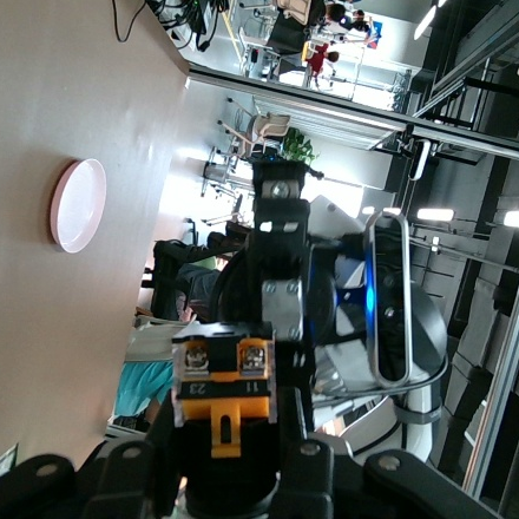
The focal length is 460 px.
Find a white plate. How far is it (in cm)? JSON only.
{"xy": [78, 201], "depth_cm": 85.7}
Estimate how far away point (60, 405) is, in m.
1.049
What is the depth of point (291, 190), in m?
0.214
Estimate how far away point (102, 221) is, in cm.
102.0
